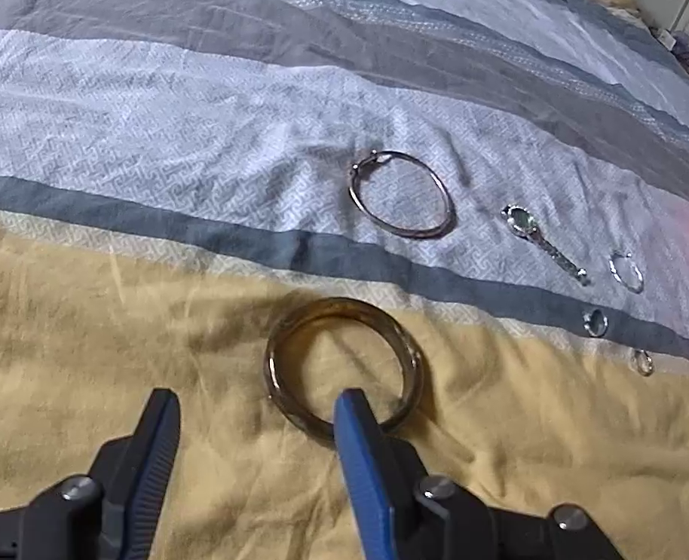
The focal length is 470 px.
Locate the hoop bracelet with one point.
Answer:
(402,194)

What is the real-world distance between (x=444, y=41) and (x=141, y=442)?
1.642 feet

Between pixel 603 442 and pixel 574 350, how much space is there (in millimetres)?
60

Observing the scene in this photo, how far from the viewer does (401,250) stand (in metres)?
0.266

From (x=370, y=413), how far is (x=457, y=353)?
138mm

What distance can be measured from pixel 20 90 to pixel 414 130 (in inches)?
11.74

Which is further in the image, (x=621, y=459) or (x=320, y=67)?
(x=320, y=67)

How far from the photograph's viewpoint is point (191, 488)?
0.168 m

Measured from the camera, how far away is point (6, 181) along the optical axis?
0.704 feet

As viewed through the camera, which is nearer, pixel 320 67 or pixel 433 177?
pixel 433 177

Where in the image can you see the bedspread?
(38, 344)

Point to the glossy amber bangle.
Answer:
[344, 363]

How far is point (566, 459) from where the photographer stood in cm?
21.7

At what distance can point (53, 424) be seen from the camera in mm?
162

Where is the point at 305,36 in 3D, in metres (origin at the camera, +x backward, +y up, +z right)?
(-0.387, 0.226, -0.028)

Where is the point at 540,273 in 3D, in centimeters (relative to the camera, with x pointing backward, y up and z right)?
(-28.6, 0.4, 13.0)

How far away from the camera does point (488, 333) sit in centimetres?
25.0

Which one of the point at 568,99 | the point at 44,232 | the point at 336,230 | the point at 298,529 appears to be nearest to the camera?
the point at 298,529

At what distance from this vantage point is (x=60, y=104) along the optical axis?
263 mm

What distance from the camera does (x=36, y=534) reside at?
0.054m
